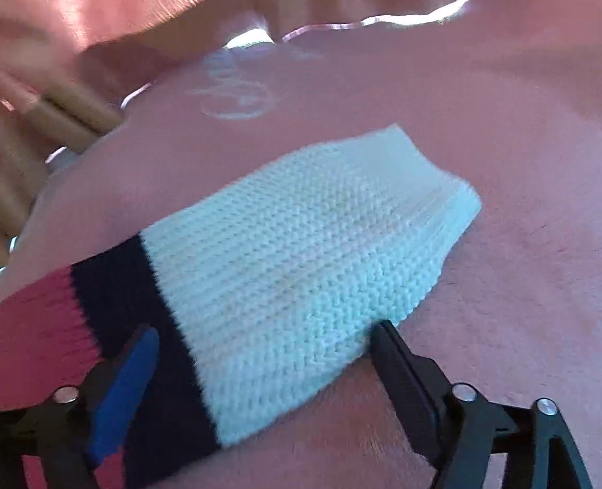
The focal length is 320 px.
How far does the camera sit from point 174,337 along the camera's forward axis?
0.12 meters

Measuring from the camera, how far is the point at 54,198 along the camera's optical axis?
208mm

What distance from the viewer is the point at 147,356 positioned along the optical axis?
0.314 ft

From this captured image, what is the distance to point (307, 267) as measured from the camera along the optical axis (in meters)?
0.12

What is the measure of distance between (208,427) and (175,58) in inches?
11.26

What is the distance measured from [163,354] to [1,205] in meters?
0.23

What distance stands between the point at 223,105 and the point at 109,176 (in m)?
0.10

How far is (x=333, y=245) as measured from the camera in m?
0.13

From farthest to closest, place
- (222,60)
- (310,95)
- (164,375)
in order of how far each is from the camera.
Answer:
(222,60), (310,95), (164,375)

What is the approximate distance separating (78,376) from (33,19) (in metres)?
0.26

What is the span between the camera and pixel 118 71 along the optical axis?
22.0cm

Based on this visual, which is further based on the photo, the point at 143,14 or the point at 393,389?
the point at 143,14

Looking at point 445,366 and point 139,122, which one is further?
point 139,122

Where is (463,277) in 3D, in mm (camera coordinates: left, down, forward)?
(-63, 13, 113)

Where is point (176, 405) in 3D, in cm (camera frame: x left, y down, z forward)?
(4.7, 6.3, 10.7)

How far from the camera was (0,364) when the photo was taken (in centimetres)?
12.0

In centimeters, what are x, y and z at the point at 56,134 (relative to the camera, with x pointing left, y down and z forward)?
(21.4, -9.9, 21.1)

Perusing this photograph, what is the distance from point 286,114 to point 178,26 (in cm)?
14.3

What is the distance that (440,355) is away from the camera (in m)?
0.10

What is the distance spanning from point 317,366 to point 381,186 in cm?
8.0

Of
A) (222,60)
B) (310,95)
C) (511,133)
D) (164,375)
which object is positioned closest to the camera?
(164,375)

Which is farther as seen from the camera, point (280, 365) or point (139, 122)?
point (139, 122)

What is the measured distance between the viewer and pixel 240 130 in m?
0.18
